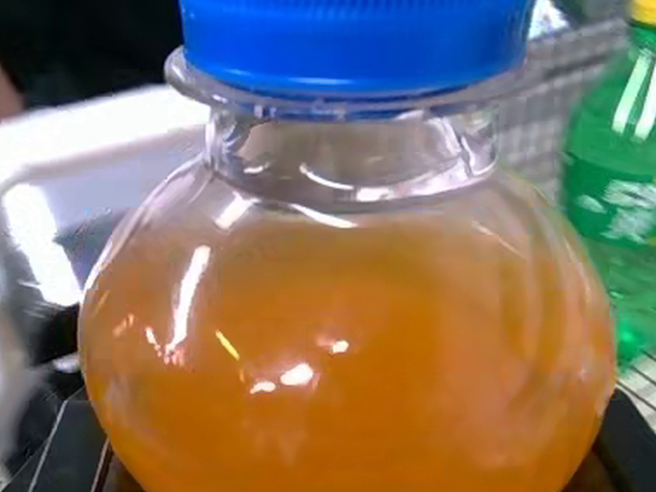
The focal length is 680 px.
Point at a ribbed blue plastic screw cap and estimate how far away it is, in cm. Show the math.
Pixel: (287, 9)
Opposite edges: (183, 12), (529, 12)
Apparent size = 529 - 183 = 346 px
Real size ~ 2.9 cm
Distance from the camera = focal length * real size / apparent size = 680 * 2.9 / 346 = 5.7 cm
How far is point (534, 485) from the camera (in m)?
0.063
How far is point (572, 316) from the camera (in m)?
0.065
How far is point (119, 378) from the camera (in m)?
0.065
